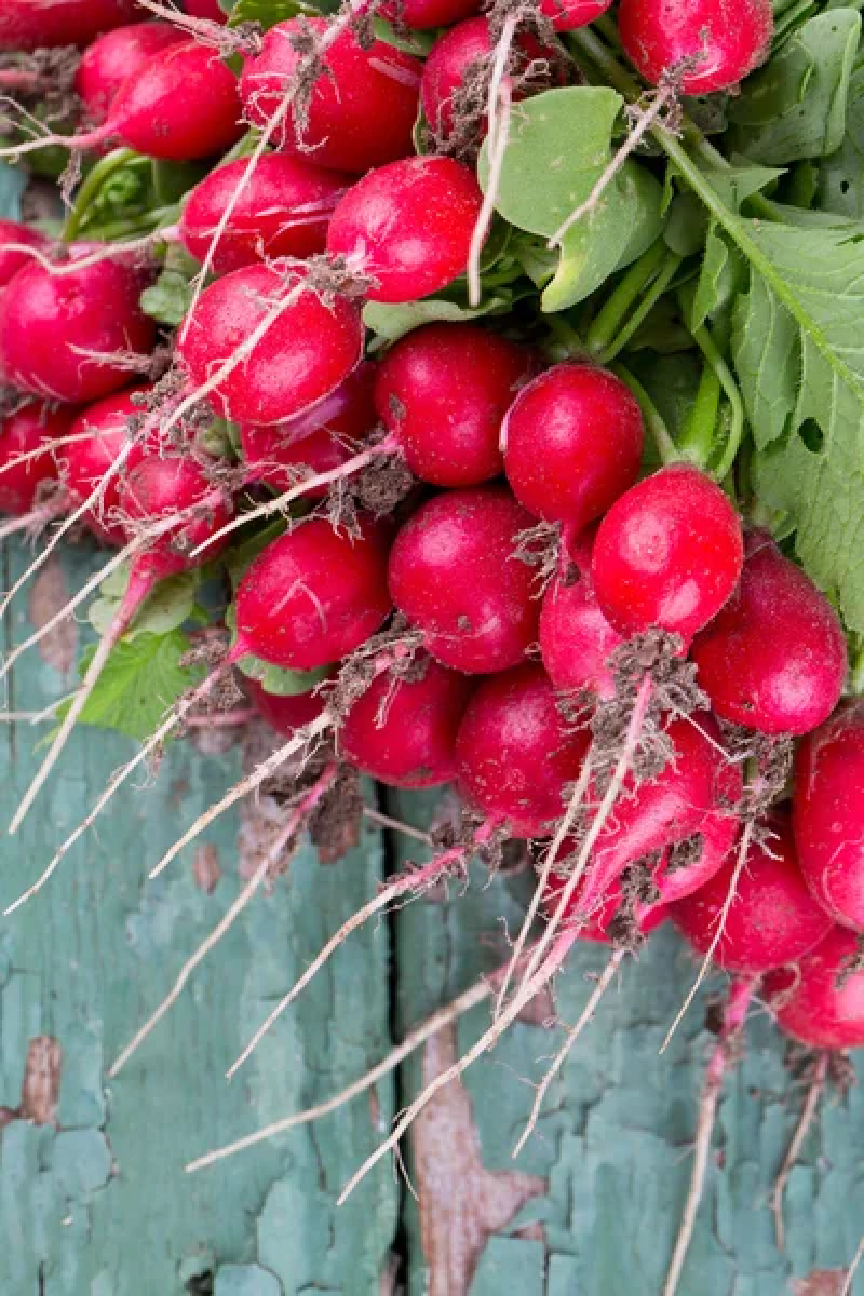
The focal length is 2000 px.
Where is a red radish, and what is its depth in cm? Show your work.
Pixel: (167, 109)
Edges: (9, 154), (236, 87)
Size in pixels = sqrt((236 - 9)**2 + (154 - 87)**2) = 237 px
Actual size ~ 3.9 cm
Distance = focal length * actual size / size in pixels = 2000 * 3.9 / 237 = 32.9 cm
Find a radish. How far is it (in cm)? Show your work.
Pixel: (774, 649)
Edges: (763, 532), (778, 733)
Size in pixels = sqrt((778 - 763)**2 + (733 - 532)**2) = 202 px
Actual size ~ 3.0 cm
Distance = focal length * actual size / size in pixels = 2000 * 3.0 / 202 = 29.7 cm
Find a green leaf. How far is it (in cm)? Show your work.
Pixel: (569, 180)
Edges: (547, 91), (601, 284)
Size in pixels = sqrt((601 - 547)**2 + (284 - 91)**2) = 200 px
Actual size ~ 2.8 cm
Distance = focal length * actual size / size in pixels = 2000 * 2.8 / 200 = 28.0 cm
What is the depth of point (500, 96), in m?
0.274
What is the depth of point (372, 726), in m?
0.334
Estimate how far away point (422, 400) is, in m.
0.304
